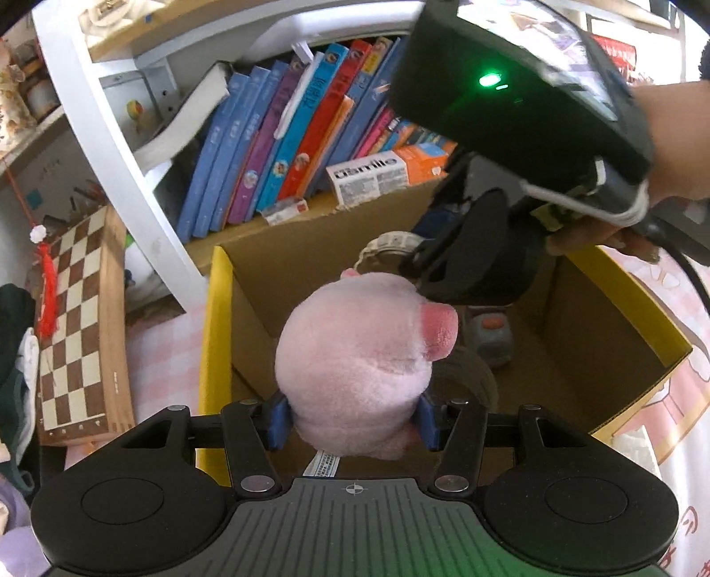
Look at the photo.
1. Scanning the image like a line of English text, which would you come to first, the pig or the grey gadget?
the pig
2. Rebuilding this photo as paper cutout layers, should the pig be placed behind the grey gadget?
no
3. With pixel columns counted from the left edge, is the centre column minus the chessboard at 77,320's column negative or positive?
positive
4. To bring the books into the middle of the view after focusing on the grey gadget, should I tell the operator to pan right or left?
left
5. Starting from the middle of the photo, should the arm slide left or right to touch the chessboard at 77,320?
left
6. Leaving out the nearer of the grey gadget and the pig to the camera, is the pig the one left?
no
